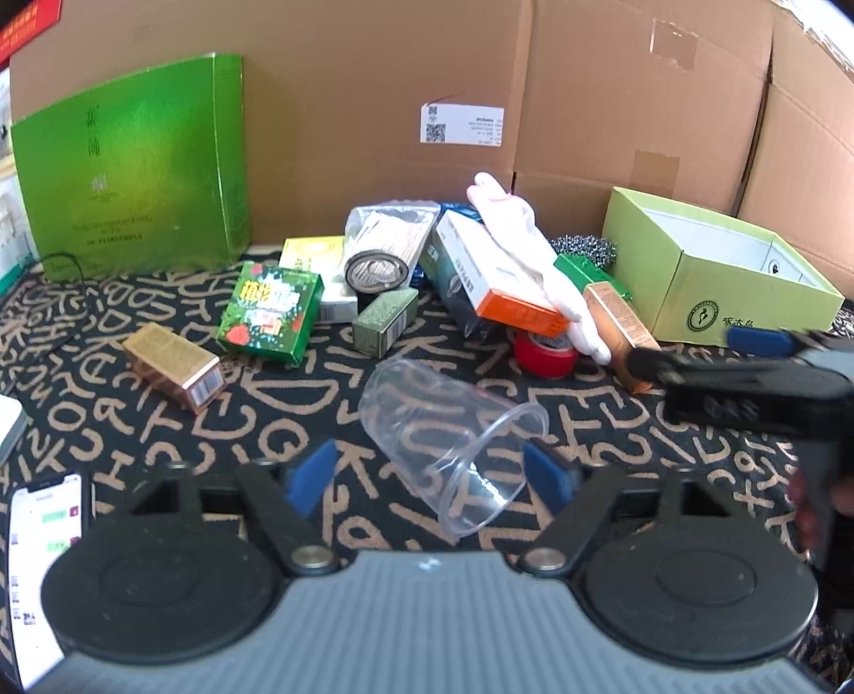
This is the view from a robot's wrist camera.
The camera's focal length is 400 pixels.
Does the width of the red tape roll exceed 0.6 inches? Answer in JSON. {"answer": true}
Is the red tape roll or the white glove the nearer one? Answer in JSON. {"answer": "red tape roll"}
